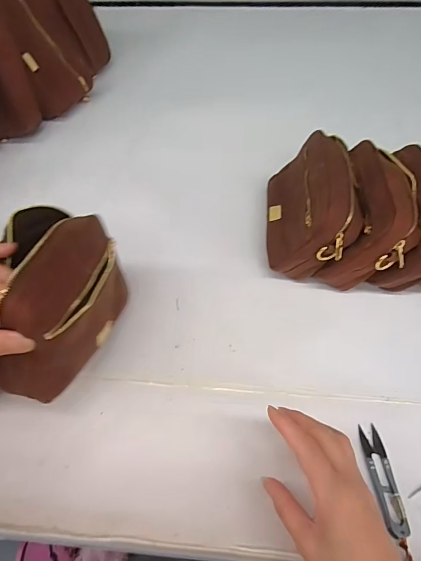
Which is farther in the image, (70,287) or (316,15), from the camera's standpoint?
(316,15)

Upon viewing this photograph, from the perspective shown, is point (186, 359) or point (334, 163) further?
point (334, 163)

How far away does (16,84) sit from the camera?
2.291 ft

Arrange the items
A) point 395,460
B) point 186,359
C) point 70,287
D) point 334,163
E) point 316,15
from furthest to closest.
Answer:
1. point 316,15
2. point 334,163
3. point 186,359
4. point 395,460
5. point 70,287

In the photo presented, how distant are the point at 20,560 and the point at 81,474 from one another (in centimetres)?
53.9

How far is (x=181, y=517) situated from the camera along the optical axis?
0.331 meters

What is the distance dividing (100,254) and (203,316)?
0.546 ft

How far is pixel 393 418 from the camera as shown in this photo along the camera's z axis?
1.314 ft

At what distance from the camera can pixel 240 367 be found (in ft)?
1.428

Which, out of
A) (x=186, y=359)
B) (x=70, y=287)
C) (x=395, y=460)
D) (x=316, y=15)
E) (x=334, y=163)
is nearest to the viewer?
(x=70, y=287)

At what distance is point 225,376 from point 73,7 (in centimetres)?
81.3

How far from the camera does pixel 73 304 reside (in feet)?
1.047

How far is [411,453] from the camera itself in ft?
1.229

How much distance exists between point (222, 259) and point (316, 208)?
0.493 feet

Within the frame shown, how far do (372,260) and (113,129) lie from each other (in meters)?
0.565

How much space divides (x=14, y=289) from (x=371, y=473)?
0.362 m

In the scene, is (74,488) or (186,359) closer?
(74,488)

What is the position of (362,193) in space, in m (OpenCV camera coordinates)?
(0.192, -0.106, 0.505)

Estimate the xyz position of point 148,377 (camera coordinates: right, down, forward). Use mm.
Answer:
(-72, 113, 422)

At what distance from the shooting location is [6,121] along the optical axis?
702 millimetres

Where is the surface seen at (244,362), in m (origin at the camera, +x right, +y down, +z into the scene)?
(0.040, 0.098, 0.440)

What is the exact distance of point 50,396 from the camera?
0.339 meters

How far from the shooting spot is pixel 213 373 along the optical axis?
429 mm
